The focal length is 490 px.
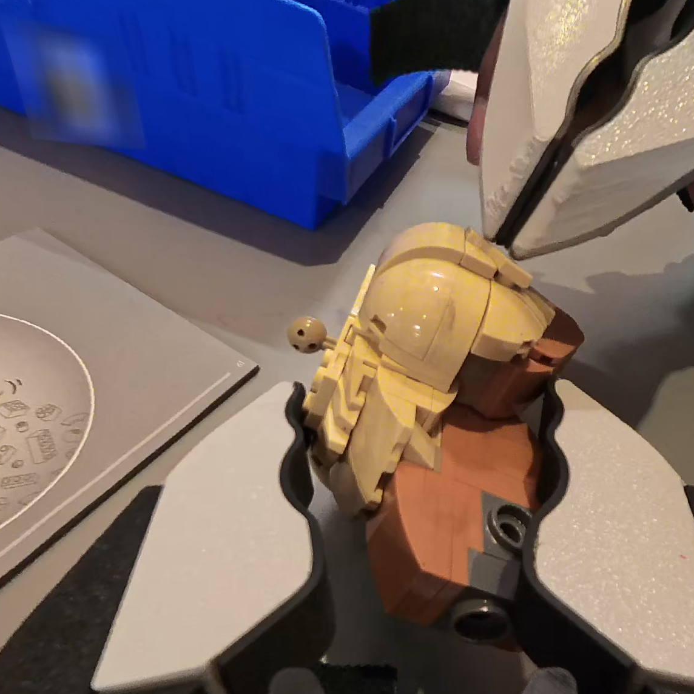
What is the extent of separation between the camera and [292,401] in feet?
0.384

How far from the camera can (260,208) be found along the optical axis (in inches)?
11.75

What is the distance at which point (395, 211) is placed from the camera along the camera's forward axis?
321 mm

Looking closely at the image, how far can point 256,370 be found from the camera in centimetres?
22.0

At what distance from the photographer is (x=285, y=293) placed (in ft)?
0.841

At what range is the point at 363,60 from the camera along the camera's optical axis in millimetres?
410

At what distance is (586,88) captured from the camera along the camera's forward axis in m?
0.108

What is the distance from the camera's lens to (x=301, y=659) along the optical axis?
68 mm

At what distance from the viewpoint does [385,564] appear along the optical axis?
87 millimetres

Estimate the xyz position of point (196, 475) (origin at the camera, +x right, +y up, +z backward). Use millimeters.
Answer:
(-27, -25, -95)

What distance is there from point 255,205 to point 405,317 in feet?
0.708

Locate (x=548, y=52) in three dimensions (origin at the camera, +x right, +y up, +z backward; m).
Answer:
(0.043, 0.059, -0.106)

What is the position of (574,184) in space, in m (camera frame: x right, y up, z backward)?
(0.048, 0.033, -0.101)
